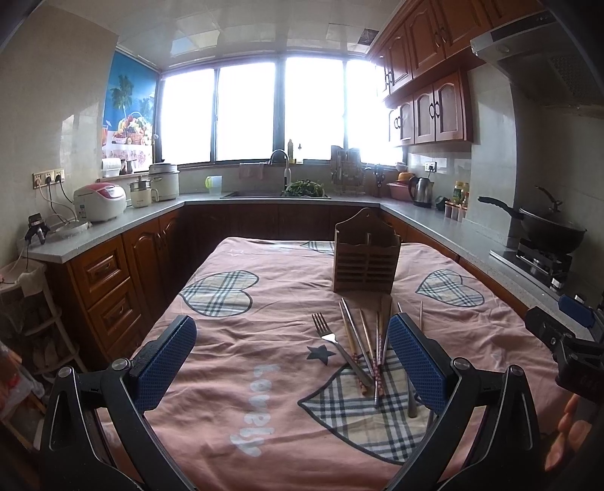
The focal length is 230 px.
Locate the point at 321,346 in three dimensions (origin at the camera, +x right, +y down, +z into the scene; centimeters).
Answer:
(4.9, 15.6, 34.3)

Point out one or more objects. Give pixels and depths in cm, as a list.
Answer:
- brown wooden utensil holder (365,257): 48.6 cm
- kettle (421,191): 151.0 cm
- pink cloth-covered table (242,377): 28.2 cm

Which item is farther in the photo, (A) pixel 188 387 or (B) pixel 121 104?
(B) pixel 121 104

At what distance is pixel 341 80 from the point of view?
1.890 meters

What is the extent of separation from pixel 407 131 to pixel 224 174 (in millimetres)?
1636

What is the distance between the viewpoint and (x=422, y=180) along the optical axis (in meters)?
1.491

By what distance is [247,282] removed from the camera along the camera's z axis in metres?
0.544

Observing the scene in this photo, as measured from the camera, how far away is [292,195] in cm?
173.4

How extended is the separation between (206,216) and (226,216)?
0.154 metres

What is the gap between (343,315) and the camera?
0.422 m

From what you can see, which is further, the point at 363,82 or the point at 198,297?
the point at 363,82

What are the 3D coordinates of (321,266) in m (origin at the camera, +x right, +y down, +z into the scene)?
(0.085, 0.050, 0.642)

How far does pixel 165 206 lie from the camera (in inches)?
55.17

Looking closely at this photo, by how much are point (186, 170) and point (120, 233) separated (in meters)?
1.366

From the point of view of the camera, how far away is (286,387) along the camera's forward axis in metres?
0.269

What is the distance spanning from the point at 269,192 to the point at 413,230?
1.276m

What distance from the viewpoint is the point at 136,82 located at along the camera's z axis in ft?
4.674

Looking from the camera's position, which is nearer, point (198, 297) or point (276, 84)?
point (198, 297)
